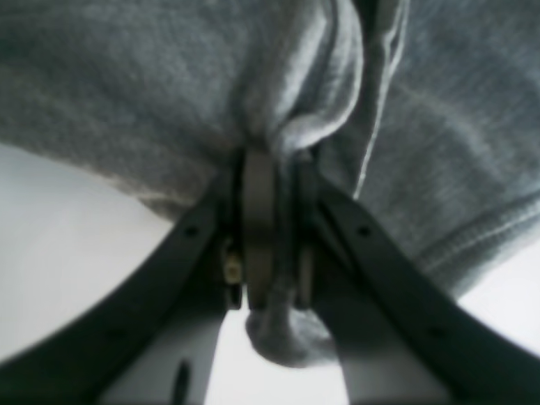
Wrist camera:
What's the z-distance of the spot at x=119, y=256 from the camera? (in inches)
It's about 6.0 inches away.

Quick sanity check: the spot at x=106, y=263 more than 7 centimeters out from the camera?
Yes.

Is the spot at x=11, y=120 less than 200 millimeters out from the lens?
Yes.

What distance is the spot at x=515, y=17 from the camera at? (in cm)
Roughly 12.3 centimeters.

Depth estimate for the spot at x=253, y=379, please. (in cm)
Its depth is about 16.1 centimeters.

